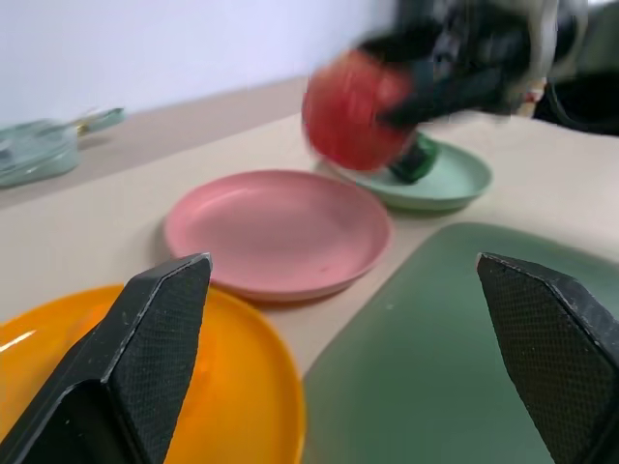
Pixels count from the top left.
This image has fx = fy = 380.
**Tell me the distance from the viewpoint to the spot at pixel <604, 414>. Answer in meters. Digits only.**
0.060

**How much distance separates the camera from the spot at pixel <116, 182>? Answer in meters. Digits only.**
0.437

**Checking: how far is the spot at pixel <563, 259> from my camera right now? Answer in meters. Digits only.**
0.341

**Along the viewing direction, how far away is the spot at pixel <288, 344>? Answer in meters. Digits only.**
0.247

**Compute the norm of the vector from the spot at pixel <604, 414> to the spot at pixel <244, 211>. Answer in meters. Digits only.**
0.343

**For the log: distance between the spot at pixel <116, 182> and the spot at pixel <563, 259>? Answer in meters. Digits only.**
0.469

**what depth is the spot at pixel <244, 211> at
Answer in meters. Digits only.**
0.380

